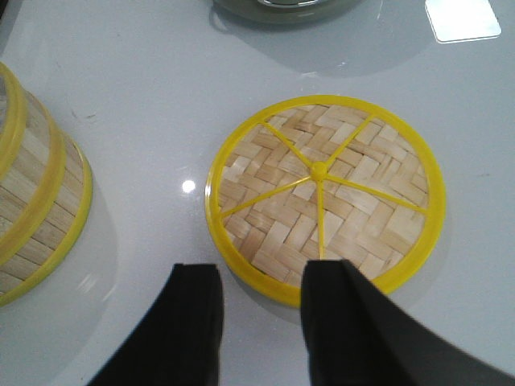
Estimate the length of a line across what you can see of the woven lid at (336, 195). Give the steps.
Physical size: about 21.6 cm
Opposite edges: (207, 215), (441, 180)
Apparent size = sqrt((441 - 207)^2 + (215 - 180)^2) = 237 px
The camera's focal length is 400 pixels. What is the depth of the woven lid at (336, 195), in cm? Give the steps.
Distance = focal length * physical size / apparent size = 400 * 21.6 / 237 = 36.5 cm
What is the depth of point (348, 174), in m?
0.35
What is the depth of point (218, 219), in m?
0.36
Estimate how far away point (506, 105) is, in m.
0.41
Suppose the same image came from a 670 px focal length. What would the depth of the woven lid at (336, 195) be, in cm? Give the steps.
Distance = focal length * physical size / apparent size = 670 * 21.6 / 237 = 61.1 cm
